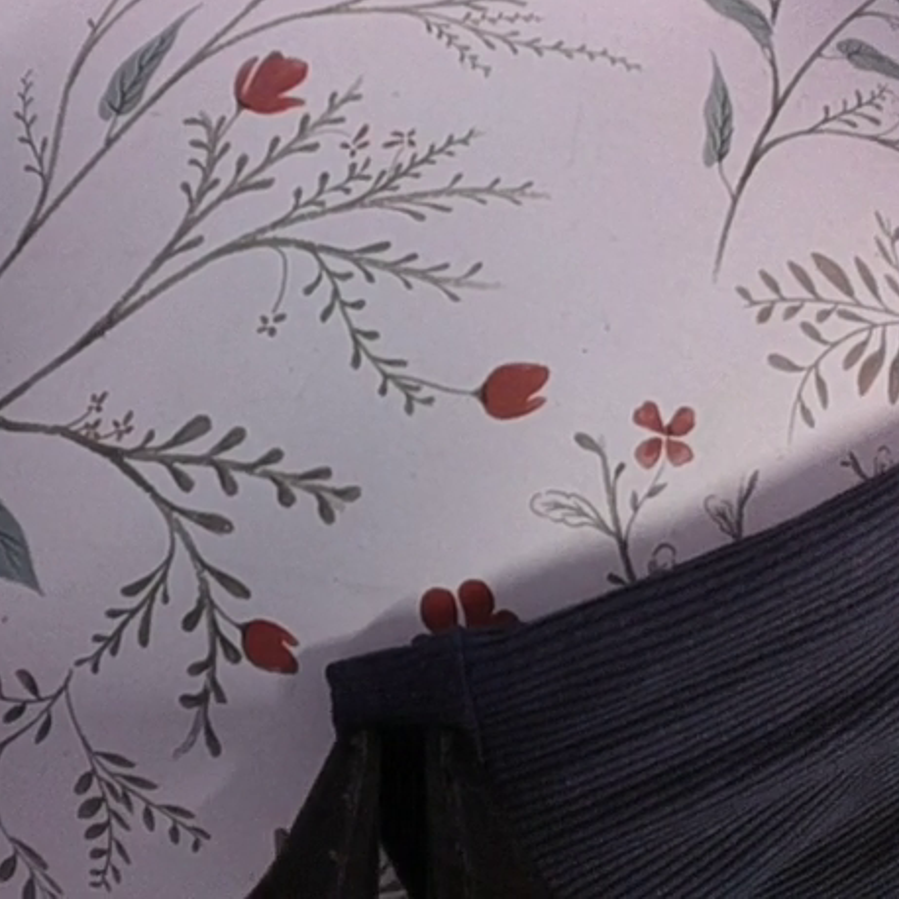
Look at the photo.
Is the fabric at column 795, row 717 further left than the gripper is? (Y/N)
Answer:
N
